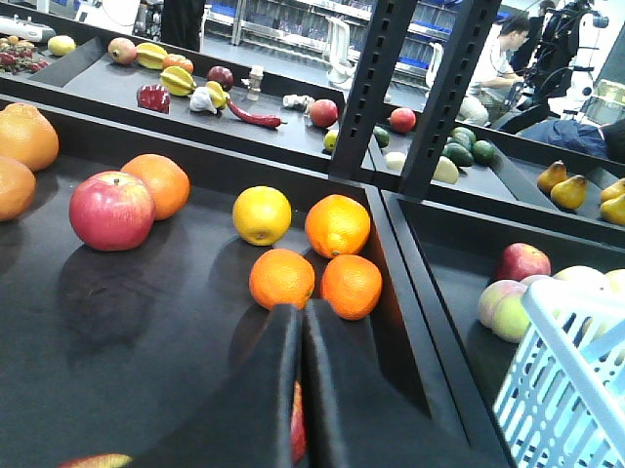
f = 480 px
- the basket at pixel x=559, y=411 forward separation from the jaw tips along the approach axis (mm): 184
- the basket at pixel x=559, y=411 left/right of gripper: right
